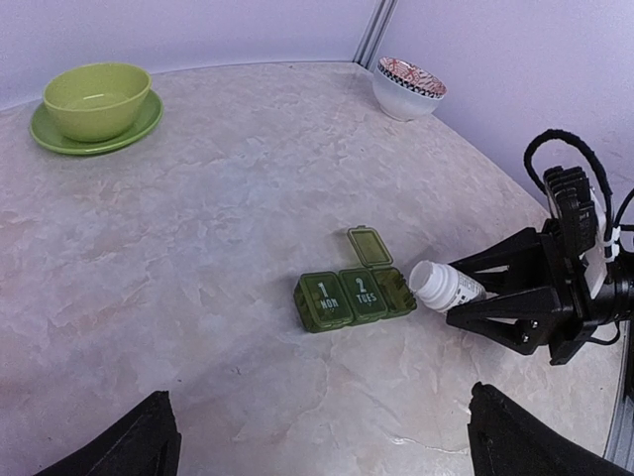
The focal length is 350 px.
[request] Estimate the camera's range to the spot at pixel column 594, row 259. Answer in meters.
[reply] 0.177 meters
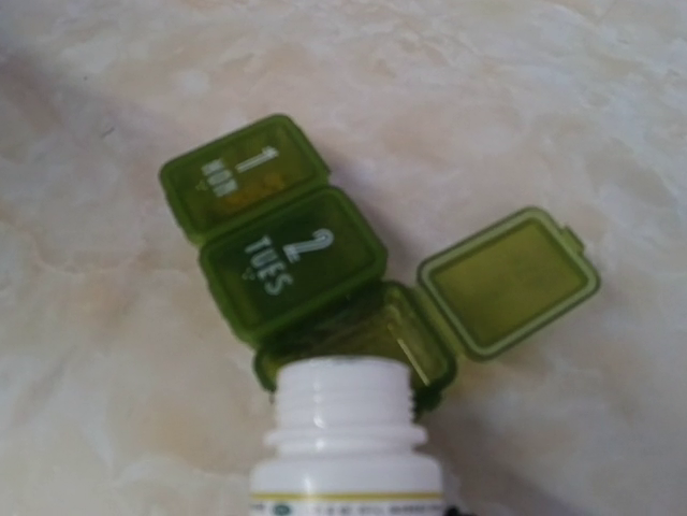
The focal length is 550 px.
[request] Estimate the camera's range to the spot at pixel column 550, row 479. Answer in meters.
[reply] 0.125 meters
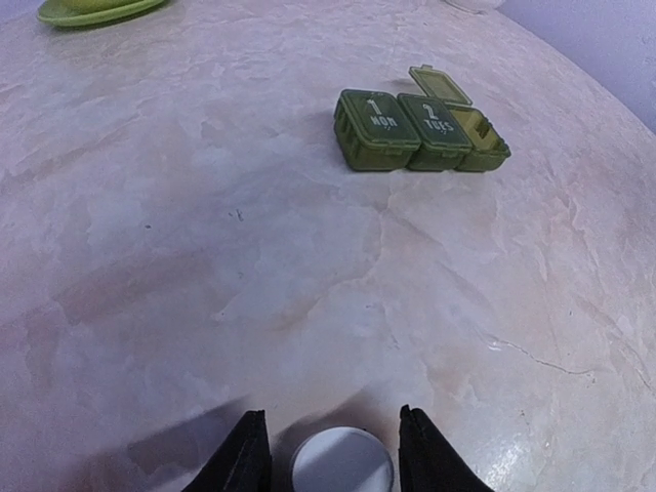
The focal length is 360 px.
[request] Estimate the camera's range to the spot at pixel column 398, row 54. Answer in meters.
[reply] 0.255 meters
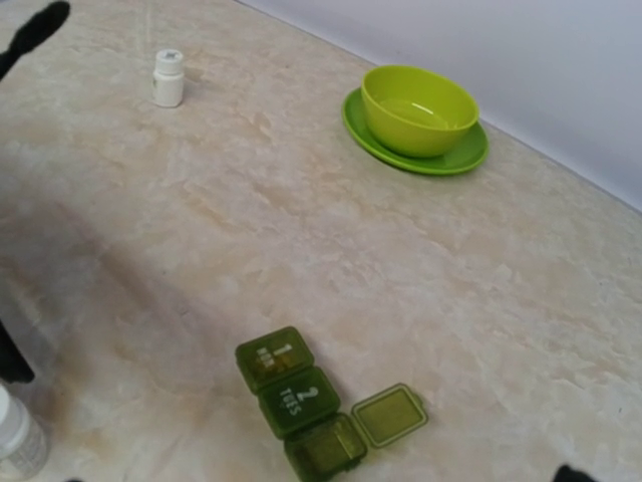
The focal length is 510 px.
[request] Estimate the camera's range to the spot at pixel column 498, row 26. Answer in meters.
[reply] 0.529 meters
